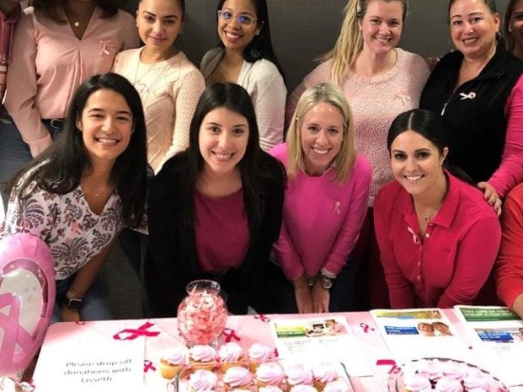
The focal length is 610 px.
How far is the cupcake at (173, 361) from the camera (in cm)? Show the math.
Edge pixels: (171, 348), (171, 380)
Real span: about 7.5 cm
Apparent span = 380 - 348 = 32 px
Depth = focal length * real span / apparent span = 610 * 7.5 / 32 = 143.0 cm
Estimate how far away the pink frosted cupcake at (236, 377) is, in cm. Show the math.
Edge pixels: (222, 377), (253, 377)
Real span: about 6.9 cm
Apparent span = 253 - 222 = 31 px
Depth = focal length * real span / apparent span = 610 * 6.9 / 31 = 135.8 cm
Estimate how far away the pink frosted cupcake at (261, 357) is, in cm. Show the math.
Edge pixels: (254, 343), (254, 371)
Real span: about 6.8 cm
Apparent span = 371 - 343 = 28 px
Depth = focal length * real span / apparent span = 610 * 6.8 / 28 = 148.1 cm
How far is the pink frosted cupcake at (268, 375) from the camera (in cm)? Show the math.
Edge pixels: (254, 375), (285, 375)
Real span: about 7.0 cm
Apparent span = 285 - 254 = 31 px
Depth = focal length * real span / apparent span = 610 * 7.0 / 31 = 137.7 cm
